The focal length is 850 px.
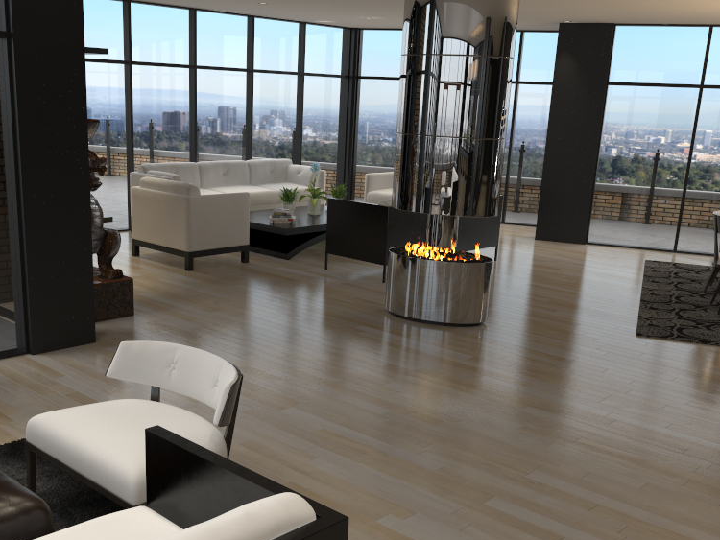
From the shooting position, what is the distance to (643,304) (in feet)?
26.1

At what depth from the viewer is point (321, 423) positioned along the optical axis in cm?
467

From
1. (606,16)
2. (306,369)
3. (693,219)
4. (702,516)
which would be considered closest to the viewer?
(702,516)

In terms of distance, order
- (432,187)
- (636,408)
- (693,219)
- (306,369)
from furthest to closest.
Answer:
1. (693,219)
2. (432,187)
3. (306,369)
4. (636,408)

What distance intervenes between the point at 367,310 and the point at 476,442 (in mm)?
2874

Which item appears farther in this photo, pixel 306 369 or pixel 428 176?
pixel 428 176

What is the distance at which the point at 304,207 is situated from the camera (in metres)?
11.0

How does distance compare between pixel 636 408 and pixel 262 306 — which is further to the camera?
pixel 262 306

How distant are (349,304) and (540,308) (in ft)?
5.63

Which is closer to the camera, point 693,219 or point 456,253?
point 456,253

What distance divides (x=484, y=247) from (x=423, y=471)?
227 inches

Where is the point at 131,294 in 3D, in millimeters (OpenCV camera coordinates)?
(-1816, 197, 6656)

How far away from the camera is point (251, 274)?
847 cm

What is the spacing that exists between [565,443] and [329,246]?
4639mm

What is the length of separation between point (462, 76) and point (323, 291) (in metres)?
2.42

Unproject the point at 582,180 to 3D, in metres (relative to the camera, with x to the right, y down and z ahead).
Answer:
(2.87, -1.14, 11.27)

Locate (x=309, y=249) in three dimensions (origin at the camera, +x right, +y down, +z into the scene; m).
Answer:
(-0.59, -0.23, 10.01)

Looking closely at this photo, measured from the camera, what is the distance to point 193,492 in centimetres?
243

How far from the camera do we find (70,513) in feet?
11.3

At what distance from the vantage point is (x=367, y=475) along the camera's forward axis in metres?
4.04

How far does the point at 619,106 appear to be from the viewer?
11094 mm

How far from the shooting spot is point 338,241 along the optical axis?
8742 mm

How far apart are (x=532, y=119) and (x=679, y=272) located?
3872 millimetres
